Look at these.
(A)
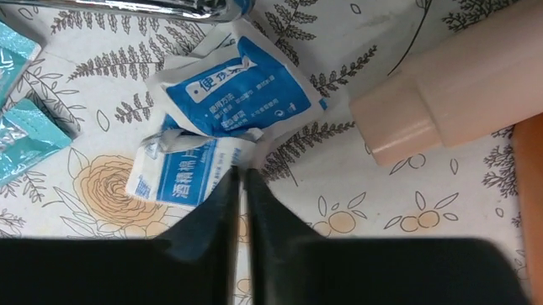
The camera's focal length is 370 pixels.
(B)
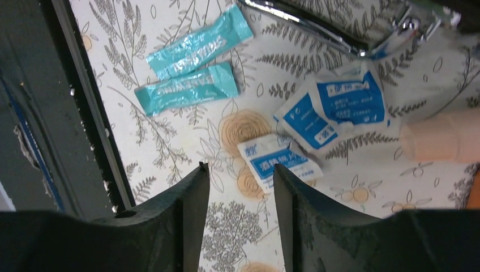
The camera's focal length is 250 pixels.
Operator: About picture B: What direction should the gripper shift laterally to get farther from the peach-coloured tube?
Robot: left
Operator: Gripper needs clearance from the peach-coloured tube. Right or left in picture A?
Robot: left
